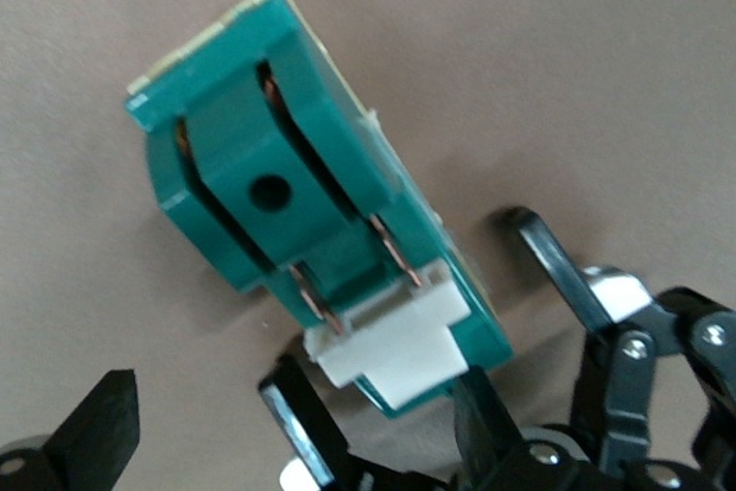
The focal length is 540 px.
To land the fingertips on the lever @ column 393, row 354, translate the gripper 25 millimeters right, 22 millimeters up and 33 millimeters back.
